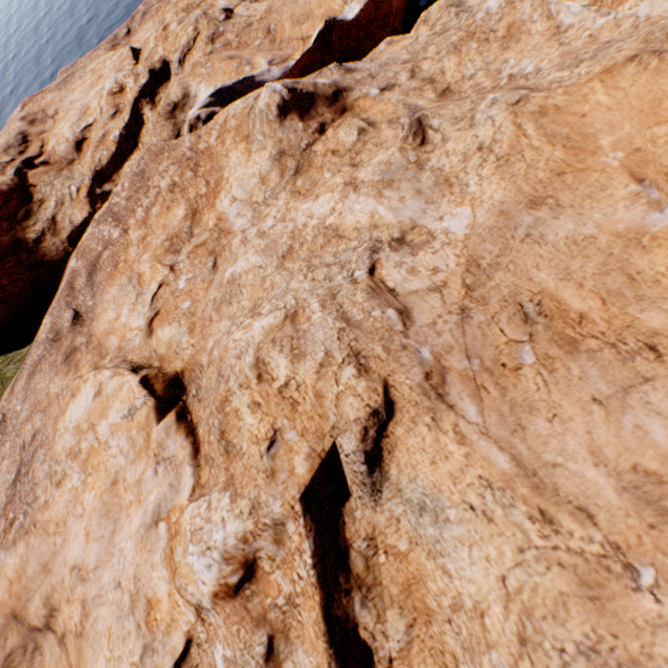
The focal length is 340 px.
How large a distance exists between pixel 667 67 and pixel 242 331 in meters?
18.6

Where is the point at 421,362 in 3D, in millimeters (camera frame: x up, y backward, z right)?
(-997, -11547, 3013)

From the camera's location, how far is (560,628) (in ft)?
25.2

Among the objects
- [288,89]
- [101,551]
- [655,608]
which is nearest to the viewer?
[655,608]

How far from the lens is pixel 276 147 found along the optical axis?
20.6 metres

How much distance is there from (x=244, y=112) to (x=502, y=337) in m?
22.8

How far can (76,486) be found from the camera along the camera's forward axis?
1570 cm

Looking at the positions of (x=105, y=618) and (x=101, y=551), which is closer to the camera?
(x=105, y=618)

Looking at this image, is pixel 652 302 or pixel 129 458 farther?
pixel 129 458

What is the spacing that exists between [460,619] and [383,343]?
8480 millimetres

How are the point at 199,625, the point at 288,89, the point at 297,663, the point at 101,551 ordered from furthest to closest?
the point at 288,89 → the point at 101,551 → the point at 199,625 → the point at 297,663

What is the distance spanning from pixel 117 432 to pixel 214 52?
106 ft

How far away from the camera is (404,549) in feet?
36.2

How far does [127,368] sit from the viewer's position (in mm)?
18562

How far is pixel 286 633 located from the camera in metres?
10.9

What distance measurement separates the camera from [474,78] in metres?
18.6

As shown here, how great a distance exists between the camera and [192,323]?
18469 mm

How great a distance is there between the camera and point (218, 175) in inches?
893

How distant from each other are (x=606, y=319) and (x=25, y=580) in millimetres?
25276

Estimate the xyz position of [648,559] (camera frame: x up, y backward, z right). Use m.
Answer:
(-5.16, -7.65, 7.19)

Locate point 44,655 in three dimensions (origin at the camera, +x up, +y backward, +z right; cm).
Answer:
(-1296, -1348, -1165)

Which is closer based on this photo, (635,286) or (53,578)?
(635,286)

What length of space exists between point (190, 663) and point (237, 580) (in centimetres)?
401
